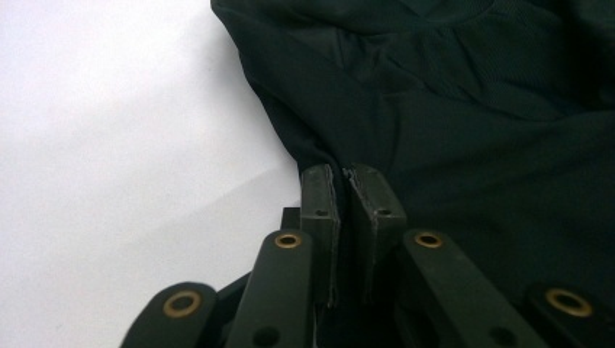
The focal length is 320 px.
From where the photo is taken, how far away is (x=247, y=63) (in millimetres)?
111

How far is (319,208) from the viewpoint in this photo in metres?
0.078

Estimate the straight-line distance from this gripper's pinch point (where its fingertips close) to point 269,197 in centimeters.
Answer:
2.4

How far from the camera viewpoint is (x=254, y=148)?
122 mm

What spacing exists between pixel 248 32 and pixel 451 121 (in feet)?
0.269

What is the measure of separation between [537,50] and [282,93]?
0.132 meters

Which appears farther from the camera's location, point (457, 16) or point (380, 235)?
point (457, 16)

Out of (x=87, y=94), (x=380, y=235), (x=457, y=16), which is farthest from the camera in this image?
(x=457, y=16)

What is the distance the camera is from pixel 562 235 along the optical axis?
99 mm

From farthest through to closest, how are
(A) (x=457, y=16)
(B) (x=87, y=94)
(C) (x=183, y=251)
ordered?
(A) (x=457, y=16) > (B) (x=87, y=94) > (C) (x=183, y=251)

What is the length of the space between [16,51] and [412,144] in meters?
0.166

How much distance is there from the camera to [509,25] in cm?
15.7

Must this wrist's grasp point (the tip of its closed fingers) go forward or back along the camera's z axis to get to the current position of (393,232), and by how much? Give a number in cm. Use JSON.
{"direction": "back", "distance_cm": 3.9}

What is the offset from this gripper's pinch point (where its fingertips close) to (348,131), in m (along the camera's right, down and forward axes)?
(0.004, -0.021, -0.005)

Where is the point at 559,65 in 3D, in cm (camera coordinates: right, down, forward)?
(11.9, -5.0, 14.6)

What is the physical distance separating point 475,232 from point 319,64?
0.080 meters

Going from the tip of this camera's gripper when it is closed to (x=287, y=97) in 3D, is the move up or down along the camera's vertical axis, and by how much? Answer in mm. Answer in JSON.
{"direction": "up", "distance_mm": 32}

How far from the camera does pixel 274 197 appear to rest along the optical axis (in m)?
0.113

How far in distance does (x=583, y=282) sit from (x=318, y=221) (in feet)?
0.277

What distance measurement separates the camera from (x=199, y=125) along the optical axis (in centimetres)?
12.4

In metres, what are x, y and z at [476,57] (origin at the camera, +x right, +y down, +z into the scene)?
(0.079, -0.054, 0.144)

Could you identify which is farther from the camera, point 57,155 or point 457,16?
point 457,16

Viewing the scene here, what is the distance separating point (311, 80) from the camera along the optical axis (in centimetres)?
11.2

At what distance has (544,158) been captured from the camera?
0.116 m

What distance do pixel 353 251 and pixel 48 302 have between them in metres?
0.091

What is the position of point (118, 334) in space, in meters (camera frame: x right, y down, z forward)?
(-0.055, 0.047, 0.091)

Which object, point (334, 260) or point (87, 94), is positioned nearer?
point (334, 260)
